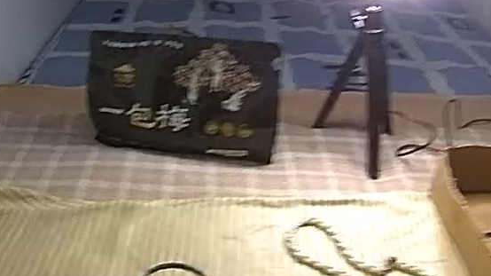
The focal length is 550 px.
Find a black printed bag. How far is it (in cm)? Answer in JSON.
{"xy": [159, 92], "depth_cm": 66.1}
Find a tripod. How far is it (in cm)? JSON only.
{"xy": [370, 48], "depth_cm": 62.0}
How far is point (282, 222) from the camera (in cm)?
57.0
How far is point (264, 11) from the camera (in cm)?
119.6
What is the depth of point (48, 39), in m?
1.100
